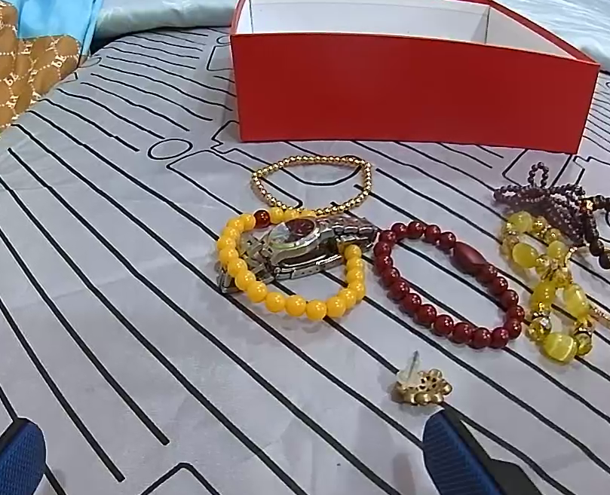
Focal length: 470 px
The z-distance from the camera to the red open box at (411, 100) is twenty-five centimetres.
Comparing point (445, 113) and the metal watch at (294, 266), the more distant object is point (445, 113).
Of point (520, 237) and point (504, 4), the lower depth value goes to point (520, 237).
Point (481, 263) appears at a camera distance of nineteen centimetres.
The camera is separated from point (400, 61) by twenty-three centimetres.
Judging by eye, point (267, 404) is fourteen centimetres from the camera.
The depth of point (577, 382) is fifteen centimetres.
